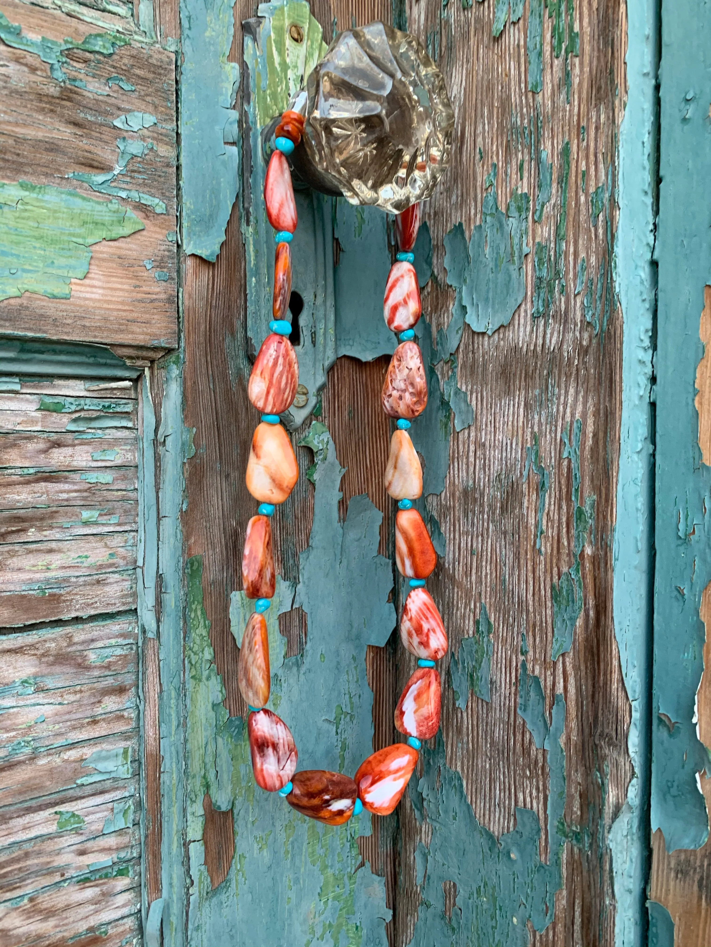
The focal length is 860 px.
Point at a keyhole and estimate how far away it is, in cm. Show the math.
Location: (295, 317)
Endpoints: (295, 291), (295, 345)
Span in the image = 345 − 291 = 54 px
True span ≈ 1.9 cm
Distance = focal length × true span ÷ span in the image = 860 × 1.9 ÷ 54 = 30.3 cm
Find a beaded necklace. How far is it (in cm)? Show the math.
Location: (408, 525)
Endpoints: (295, 111), (346, 821)
Span in the image = √((346 − 295)² + (821 − 111)²) = 712 px
True span ≈ 22.7 cm
Distance = focal length × true span ÷ span in the image = 860 × 22.7 ÷ 712 = 27.4 cm
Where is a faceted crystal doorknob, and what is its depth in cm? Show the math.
Location: (375, 119)
Endpoints: (375, 23), (375, 204)
Span in the image = 204 − 23 = 181 px
True span ≈ 5.2 cm
Distance = focal length × true span ÷ span in the image = 860 × 5.2 ÷ 181 = 24.7 cm
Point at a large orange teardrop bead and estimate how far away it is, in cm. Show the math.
Location: (254, 662)
Endpoints: (254, 706), (255, 612)
Span in the image = √((255 − 254)² + (706 − 612)²) = 94 px
True span ≈ 2.9 cm
Distance = focal length × true span ÷ span in the image = 860 × 2.9 ÷ 94 = 26.5 cm
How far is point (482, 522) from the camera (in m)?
0.288
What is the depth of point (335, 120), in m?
0.244
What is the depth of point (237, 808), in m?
0.285
